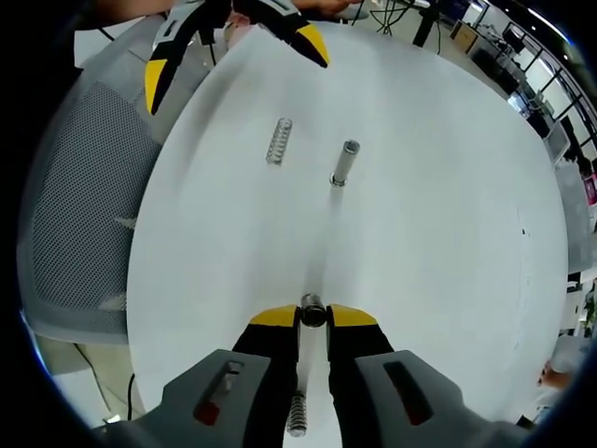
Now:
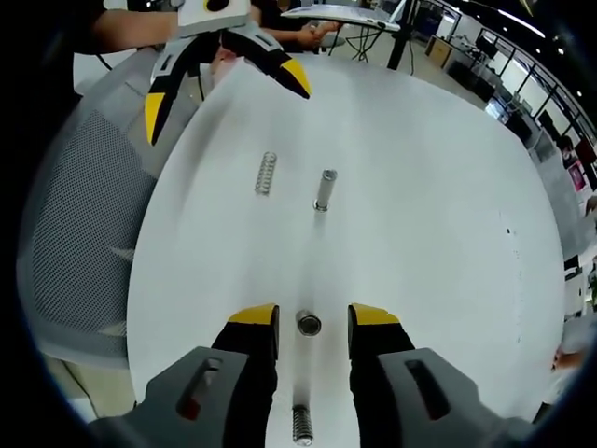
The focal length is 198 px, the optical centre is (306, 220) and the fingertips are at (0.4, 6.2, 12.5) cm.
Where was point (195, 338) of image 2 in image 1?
[198, 319]
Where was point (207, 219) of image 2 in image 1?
[213, 189]
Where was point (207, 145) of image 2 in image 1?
[216, 110]
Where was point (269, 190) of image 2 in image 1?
[281, 159]
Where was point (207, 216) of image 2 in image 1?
[213, 185]
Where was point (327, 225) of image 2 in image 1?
[344, 202]
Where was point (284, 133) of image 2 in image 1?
[300, 100]
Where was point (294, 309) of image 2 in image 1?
[301, 292]
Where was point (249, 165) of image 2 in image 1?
[261, 132]
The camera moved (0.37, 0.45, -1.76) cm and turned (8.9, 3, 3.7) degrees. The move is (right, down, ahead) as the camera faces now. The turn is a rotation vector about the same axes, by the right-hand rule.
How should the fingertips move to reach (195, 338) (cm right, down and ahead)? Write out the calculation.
Match in image 1: (198, 319)
Lens distortion: too large to triangulate
Estimated depth: about 14.4 cm
Right of the camera: about -10.8 cm
Down from the camera: about 11.4 cm
From the fingertips = (right, down, depth) - fingertips = (-10.8, 11.4, 14.4) - (0.4, 6.2, 12.5) = (-11.2, 5.2, 1.9) cm
Between the fingers? no
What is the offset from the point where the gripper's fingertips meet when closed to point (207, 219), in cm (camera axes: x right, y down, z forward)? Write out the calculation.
Match in image 1: (213, 189)
Lens distortion: small
With the camera's turn undone = (213, 189) rotated by (-8.9, -3, -3.7) degrees = (200, 226)
Disparity in x = 200 - 207 = -7 px, too small to triangulate
Estimated depth: about 19.5 cm
Right of the camera: about -10.7 cm
Down from the camera: about -0.1 cm
From the fingertips = (right, down, depth) - fingertips = (-10.7, -0.1, 19.5) - (0.4, 6.2, 12.5) = (-11.1, -6.3, 7.0) cm
Between the fingers? no
